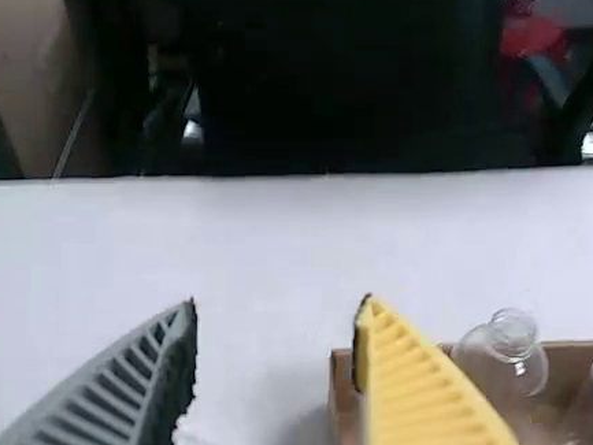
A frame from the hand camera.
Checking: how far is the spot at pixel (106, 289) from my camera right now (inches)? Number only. 16.9
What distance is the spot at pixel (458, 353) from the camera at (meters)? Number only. 0.302
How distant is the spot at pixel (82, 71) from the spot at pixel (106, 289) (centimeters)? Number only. 111.5
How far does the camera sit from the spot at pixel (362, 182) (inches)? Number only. 20.4
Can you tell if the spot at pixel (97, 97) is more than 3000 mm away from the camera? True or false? False.
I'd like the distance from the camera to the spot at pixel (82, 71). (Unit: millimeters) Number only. 1401
